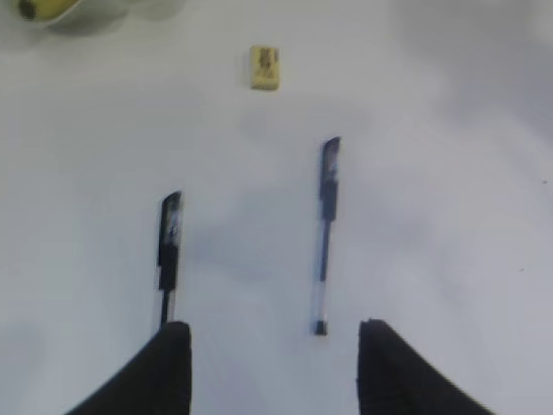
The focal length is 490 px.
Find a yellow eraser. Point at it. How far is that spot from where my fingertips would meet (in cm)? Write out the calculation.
Where the fingertips would meet: at (275, 355), depth ≈ 12.0 cm
Yellow eraser: at (264, 57), depth ≈ 39.2 cm
Forward = object depth - fingertip depth = 39.2 - 12.0 = 27.2 cm
Right of the fingertips ≈ -0.4 cm
Down from the fingertips ≈ -16.4 cm
Straight-line distance = √(forward² + right² + down²) = √(27.2² + (-0.4)² + (-16.4)²) = 31.8 cm
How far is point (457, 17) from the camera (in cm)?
46.1
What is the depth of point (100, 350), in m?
0.31
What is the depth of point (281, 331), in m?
0.33
